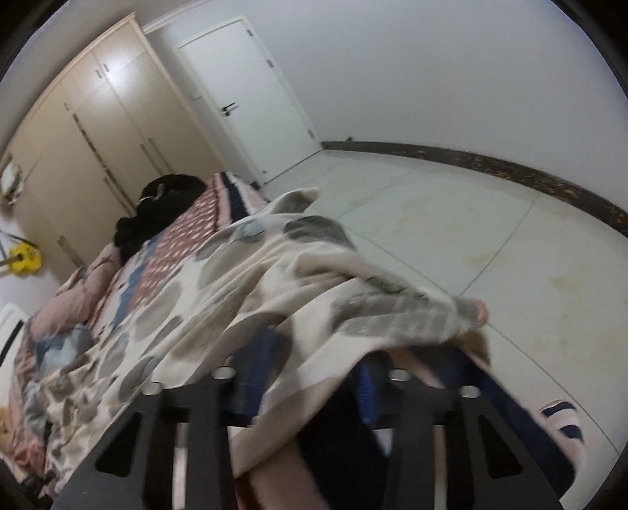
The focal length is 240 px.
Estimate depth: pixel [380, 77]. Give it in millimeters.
It's roughly 1142 millimeters from the lens.
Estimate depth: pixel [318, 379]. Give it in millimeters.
It's roughly 97 millimeters from the lens.
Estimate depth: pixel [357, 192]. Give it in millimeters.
It's roughly 1455 millimeters from the lens.
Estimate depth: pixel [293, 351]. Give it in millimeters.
It's roughly 120 millimeters from the lens.
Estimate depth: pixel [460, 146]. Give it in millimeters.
It's roughly 1049 millimeters from the lens.
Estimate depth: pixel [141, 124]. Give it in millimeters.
It's roughly 1358 millimeters from the lens.
